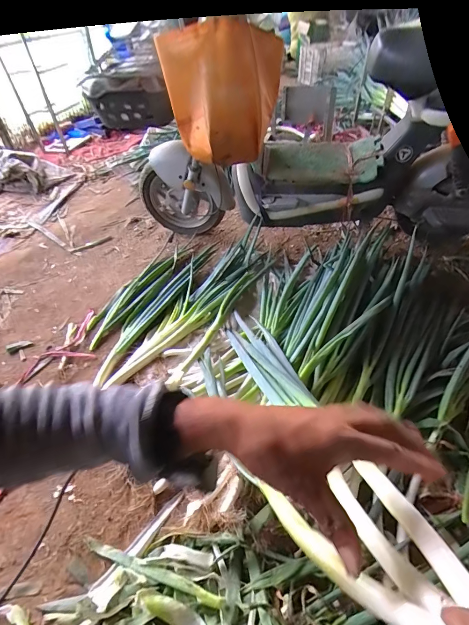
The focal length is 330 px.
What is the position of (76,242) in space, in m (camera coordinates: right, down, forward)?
(-0.696, -0.309, 1.453)

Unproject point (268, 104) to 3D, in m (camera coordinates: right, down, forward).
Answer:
(0.095, -0.572, 0.904)

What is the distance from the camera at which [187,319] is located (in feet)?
3.358

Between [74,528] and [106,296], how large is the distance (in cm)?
69.5

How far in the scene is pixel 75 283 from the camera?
124.9cm

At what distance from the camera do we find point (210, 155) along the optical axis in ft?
2.755

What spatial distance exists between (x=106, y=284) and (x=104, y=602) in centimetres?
89.5

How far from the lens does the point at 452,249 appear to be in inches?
48.82

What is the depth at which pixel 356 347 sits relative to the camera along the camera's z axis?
0.807 metres

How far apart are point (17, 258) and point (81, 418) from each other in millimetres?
1424

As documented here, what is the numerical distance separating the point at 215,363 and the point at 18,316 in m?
0.757

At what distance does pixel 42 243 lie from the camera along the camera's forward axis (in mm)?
1439

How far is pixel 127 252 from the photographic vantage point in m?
1.381

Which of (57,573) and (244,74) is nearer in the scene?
(57,573)

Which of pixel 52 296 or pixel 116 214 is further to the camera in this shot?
pixel 116 214

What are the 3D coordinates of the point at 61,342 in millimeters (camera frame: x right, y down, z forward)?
(-549, 94, 1044)

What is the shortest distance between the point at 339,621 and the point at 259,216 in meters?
1.065

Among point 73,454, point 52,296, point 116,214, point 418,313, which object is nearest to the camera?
point 73,454

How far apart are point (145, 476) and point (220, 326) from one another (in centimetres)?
71.5

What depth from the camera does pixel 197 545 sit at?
0.632m

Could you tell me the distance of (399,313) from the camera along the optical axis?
898 mm

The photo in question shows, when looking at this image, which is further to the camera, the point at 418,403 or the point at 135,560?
the point at 418,403

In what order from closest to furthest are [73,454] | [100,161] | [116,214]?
[73,454], [116,214], [100,161]
